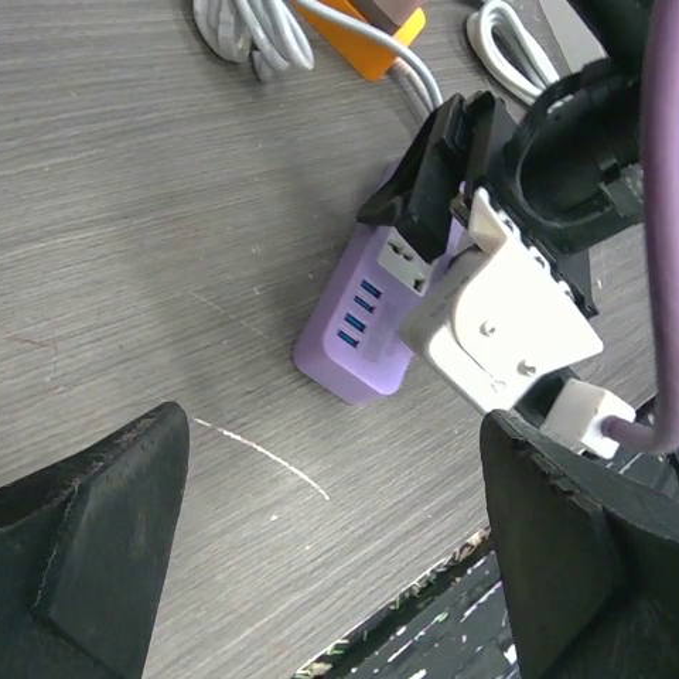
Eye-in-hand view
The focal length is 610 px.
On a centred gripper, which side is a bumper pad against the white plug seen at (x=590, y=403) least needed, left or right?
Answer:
left
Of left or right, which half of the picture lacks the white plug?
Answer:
left
